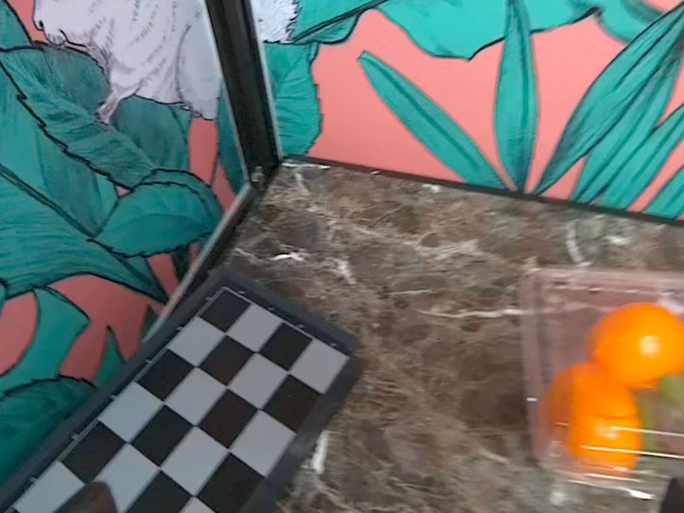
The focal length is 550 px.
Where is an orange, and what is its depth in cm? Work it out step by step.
Location: (640, 342)
Opposite edges: (617, 377), (670, 311)
Apparent span = sqrt((670 - 617)^2 + (377 - 311)^2) = 85 px
Real span: about 5.1 cm
Distance from the camera = focal length * real span / apparent span = 550 * 5.1 / 85 = 33.0 cm
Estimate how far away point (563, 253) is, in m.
0.447
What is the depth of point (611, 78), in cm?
46.8
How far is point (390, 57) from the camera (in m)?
0.511
